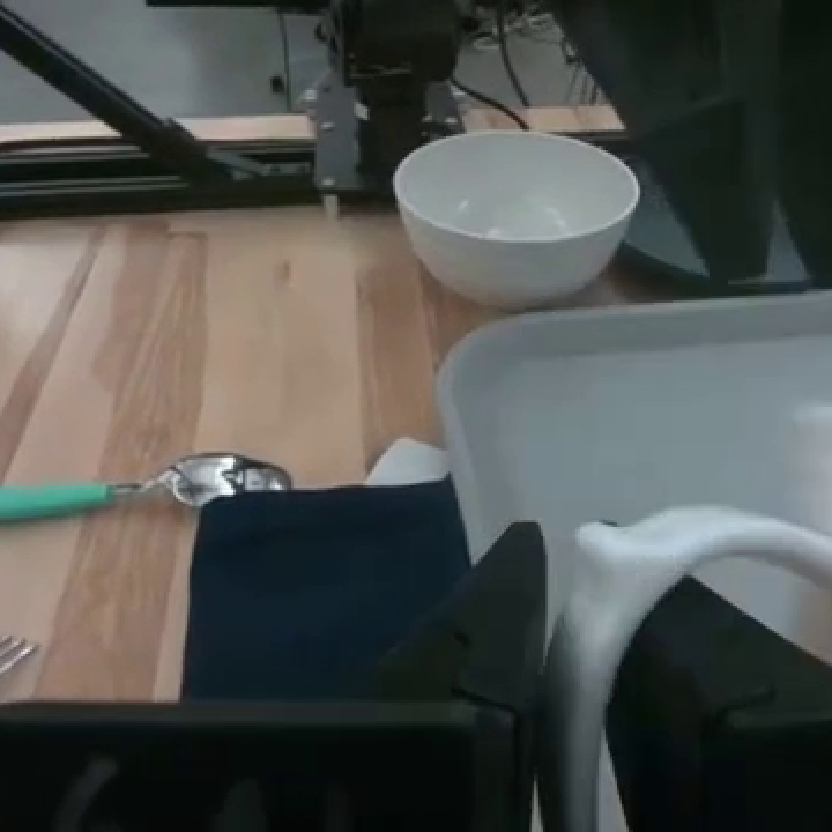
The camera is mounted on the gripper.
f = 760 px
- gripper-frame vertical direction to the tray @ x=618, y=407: down
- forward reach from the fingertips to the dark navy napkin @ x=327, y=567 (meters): 0.185
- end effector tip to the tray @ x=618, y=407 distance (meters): 0.323
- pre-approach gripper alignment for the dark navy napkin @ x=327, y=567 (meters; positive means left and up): (0.082, -0.116)
